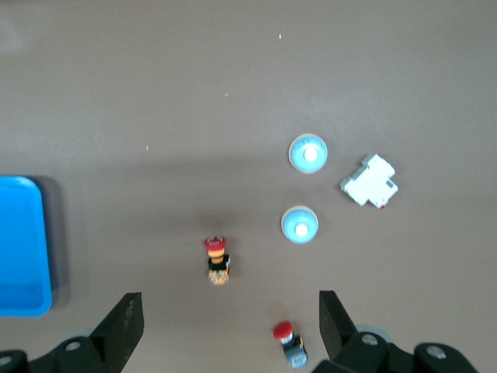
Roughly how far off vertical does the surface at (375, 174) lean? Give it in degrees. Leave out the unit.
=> 88
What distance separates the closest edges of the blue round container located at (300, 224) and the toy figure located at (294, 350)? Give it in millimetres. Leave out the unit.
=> 159
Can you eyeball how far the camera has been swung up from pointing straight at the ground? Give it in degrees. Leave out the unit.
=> 9
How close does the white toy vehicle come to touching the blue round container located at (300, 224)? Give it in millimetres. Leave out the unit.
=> 60
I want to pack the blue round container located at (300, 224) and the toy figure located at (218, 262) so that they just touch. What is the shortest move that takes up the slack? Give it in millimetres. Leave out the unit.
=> 100
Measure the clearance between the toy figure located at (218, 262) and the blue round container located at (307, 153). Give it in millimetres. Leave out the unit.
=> 175
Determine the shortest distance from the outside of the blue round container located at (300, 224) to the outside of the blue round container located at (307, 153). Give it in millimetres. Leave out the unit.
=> 58
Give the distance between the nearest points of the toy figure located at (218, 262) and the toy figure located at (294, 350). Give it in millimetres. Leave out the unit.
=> 127
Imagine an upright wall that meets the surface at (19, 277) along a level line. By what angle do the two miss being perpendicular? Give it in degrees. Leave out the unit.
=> 0
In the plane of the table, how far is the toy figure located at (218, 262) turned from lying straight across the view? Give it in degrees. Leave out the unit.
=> 83
